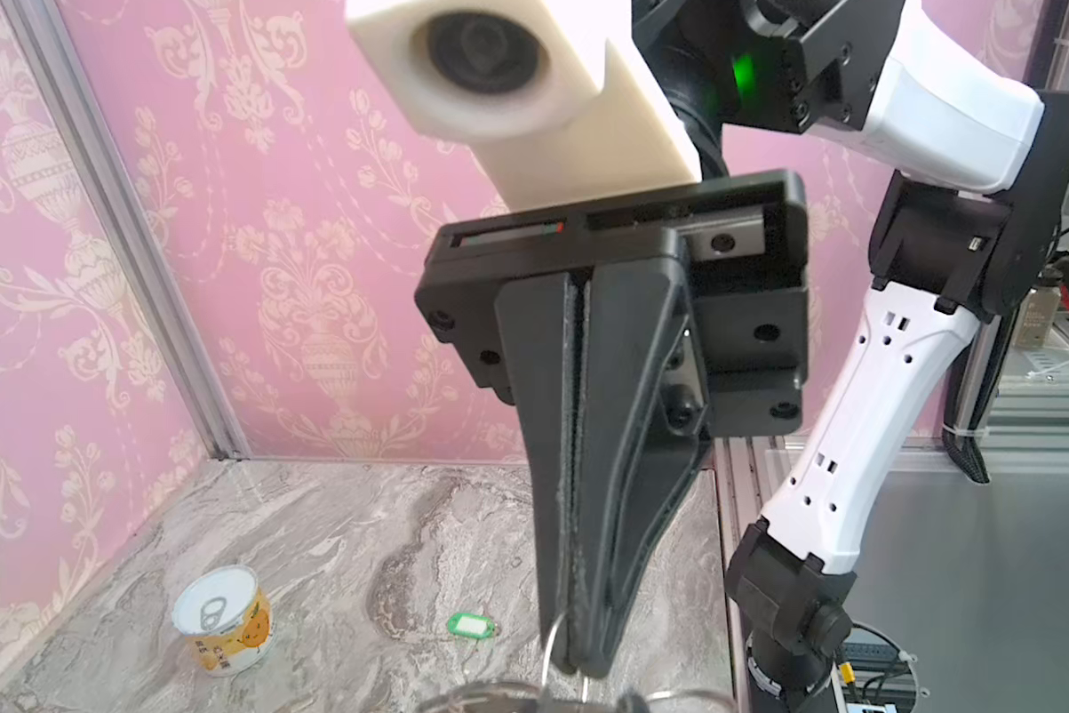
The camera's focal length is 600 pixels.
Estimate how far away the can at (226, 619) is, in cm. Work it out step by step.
Actual size ≈ 9.5 cm
Edge pixels: (200, 577), (253, 663)
Apparent size = √((253 - 200)² + (663 - 577)²) = 101 px
Distance from the camera = focal length × actual size / apparent size = 600 × 9.5 / 101 = 56.4 cm
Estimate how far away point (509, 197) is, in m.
0.162
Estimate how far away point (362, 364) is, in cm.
82.4
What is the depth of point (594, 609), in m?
0.117
